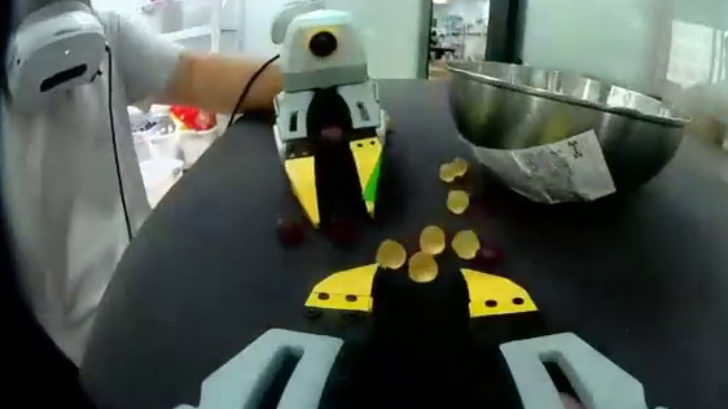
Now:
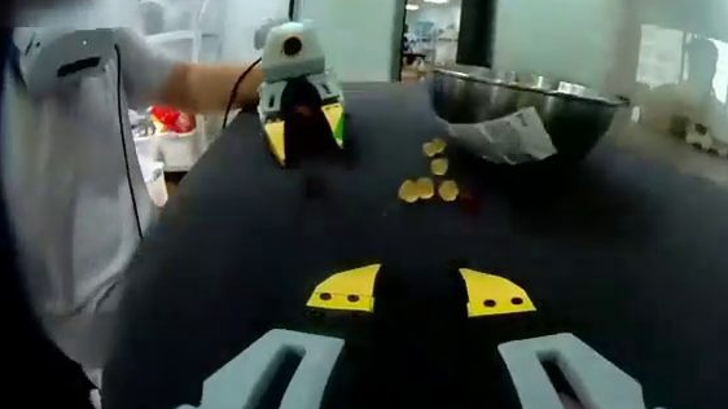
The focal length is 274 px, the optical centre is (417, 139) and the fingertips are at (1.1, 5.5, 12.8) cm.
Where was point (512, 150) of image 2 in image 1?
[556, 186]
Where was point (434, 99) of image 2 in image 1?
[458, 111]
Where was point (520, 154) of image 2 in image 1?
[565, 192]
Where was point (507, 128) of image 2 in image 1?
[553, 159]
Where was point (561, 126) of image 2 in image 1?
[620, 153]
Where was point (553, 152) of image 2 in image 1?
[610, 190]
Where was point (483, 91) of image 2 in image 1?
[520, 103]
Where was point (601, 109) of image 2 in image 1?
[670, 131]
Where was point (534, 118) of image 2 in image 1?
[593, 147]
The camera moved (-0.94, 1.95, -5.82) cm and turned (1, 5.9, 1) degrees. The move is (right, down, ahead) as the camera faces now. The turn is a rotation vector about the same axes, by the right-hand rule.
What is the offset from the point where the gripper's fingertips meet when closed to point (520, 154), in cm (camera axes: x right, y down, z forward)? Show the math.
Same point in image 1: (565, 192)
Lens distortion: too large to triangulate
Estimated depth ≈ 20.5 cm
Right of the camera ≈ 8.1 cm
Down from the camera ≈ 1.2 cm
Offset = (right, down, depth) - fingertips = (8.1, 1.2, 20.5) - (1.1, 5.5, 12.8) = (7.0, -4.3, 7.7) cm
Would closing now pinch that exact spot? no
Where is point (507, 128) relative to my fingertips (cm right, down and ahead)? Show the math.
Same point in image 1: (553, 159)
Lens distortion: small
Without the rotation = (553, 159) rotated by (-1, -5.9, -1) degrees = (520, 161)
Shift in y = 161 - 128 = 33 px
Pixels from centre = 161 - 139 = 22 px
Depth = (focal length × move down - pixels from centre × move ahead) / shift = (274 × 1.95 - 22 × (-5.82)) / 33 = (534.3 - (-128.04)) / 33 = 662.34 / 33 = 20.1 cm
Right of the camera ≈ 6.8 cm
Down from the camera ≈ -0.8 cm
Offset = (right, down, depth) - fingertips = (6.8, -0.8, 20.1) - (1.1, 5.5, 12.8) = (5.7, -6.3, 7.3) cm
Would closing now pinch that exact spot? no
